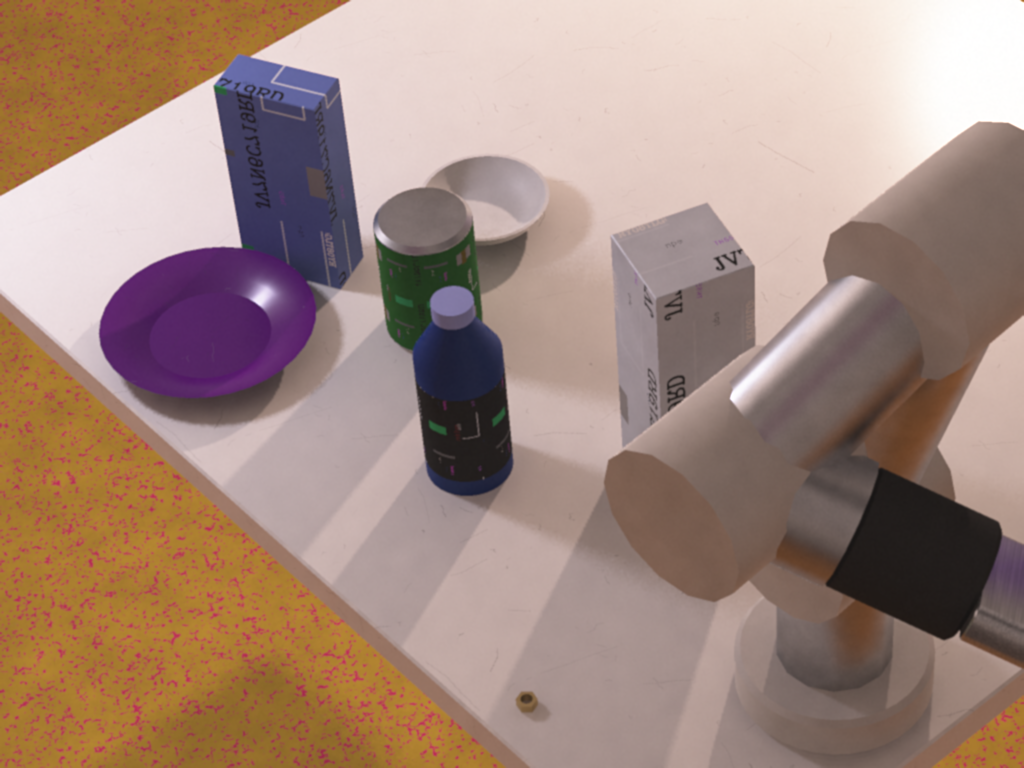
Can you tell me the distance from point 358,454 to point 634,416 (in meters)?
0.215

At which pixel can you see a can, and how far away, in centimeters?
[423,257], 211.0 centimeters

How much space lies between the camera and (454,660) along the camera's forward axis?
77.62 inches

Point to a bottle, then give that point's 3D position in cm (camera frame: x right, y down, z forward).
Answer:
[462, 398], at (-3.4, 1.0, 200.9)

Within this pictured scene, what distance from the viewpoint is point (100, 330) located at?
220.0cm

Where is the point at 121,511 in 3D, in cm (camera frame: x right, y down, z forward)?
(-43.5, 14.2, 321.1)

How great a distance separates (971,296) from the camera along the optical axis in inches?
59.94

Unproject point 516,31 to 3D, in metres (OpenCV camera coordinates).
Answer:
(0.004, -0.300, 2.458)

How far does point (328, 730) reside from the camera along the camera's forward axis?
9.752 ft

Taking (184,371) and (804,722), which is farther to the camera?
(184,371)

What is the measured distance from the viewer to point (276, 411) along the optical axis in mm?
2153

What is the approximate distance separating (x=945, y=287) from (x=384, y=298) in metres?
0.727

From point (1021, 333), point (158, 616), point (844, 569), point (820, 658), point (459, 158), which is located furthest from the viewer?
point (158, 616)

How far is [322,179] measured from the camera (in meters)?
2.163

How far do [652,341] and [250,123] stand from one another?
1.302ft

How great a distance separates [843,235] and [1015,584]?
0.734ft

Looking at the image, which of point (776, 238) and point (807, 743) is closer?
point (807, 743)

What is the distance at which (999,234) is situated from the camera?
1.536m

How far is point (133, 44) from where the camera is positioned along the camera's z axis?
3.808 m
